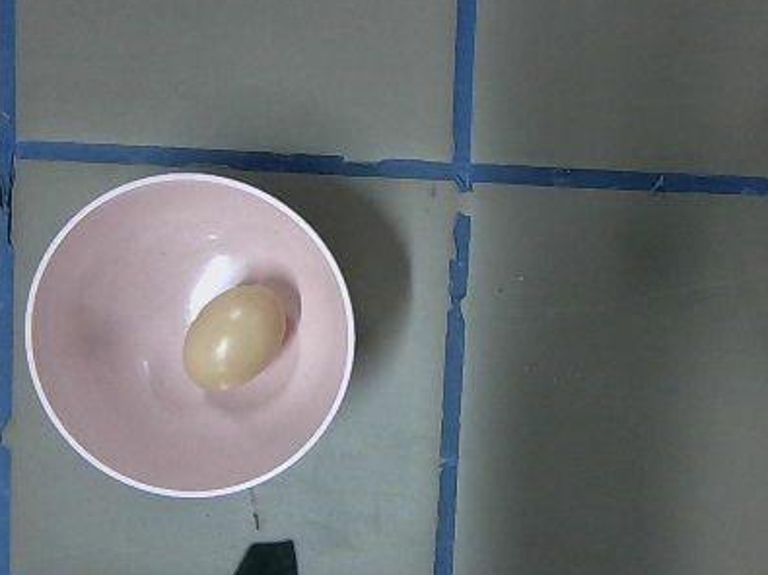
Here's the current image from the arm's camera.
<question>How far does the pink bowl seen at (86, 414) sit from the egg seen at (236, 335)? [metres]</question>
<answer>0.078 m</answer>
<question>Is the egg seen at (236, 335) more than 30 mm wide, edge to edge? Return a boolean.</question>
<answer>true</answer>
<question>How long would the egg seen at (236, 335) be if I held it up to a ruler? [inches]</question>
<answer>2.5 in</answer>
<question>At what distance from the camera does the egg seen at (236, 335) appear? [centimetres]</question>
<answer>44.2 cm</answer>
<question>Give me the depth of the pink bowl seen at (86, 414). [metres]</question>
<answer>0.429 m</answer>
